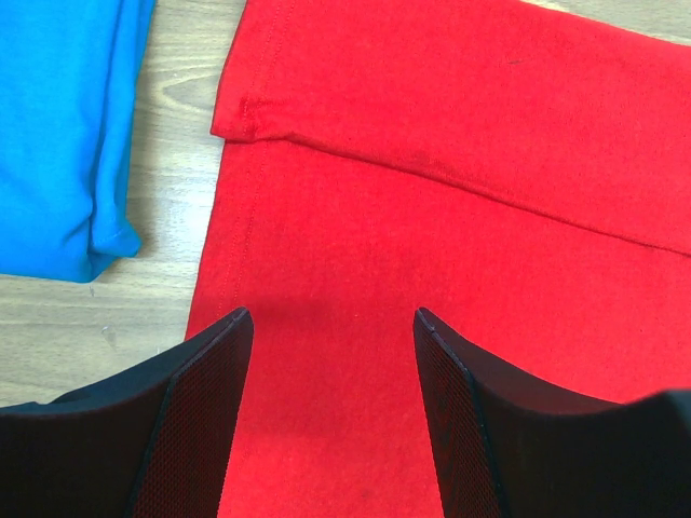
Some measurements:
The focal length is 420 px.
In this image, the red cloth @ (476, 161) sits on the gripper's right.
Measured along the approach axis, the fingertips are short of the red cloth @ (476, 161) by 10.7 centimetres.
